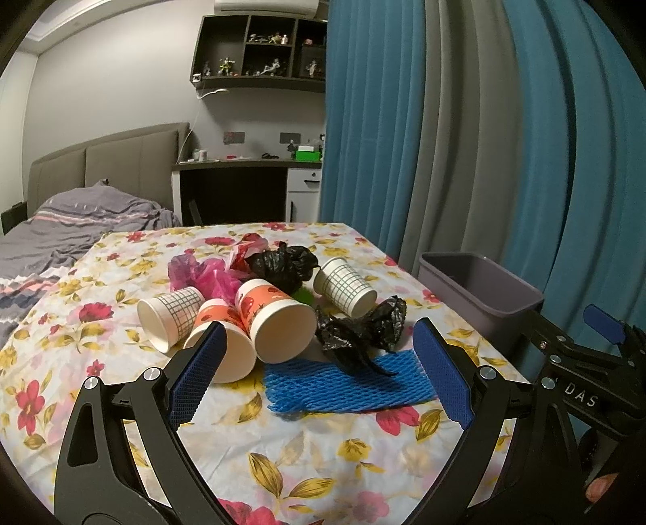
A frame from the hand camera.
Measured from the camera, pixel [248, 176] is 1550 millimetres away.
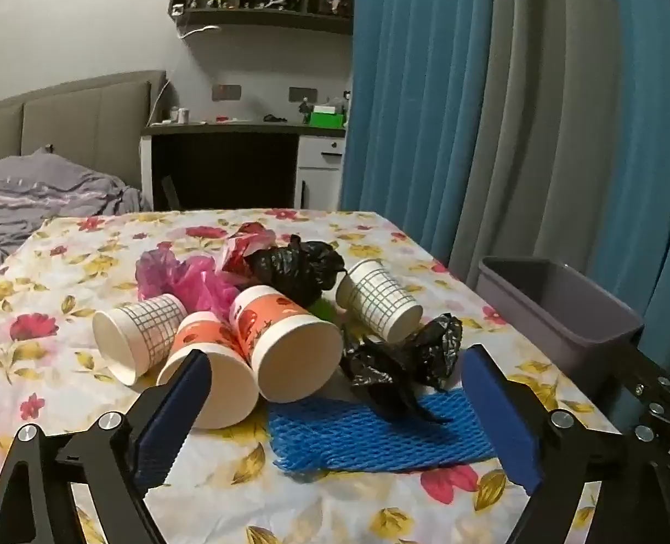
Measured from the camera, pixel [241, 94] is 1711 millimetres away.
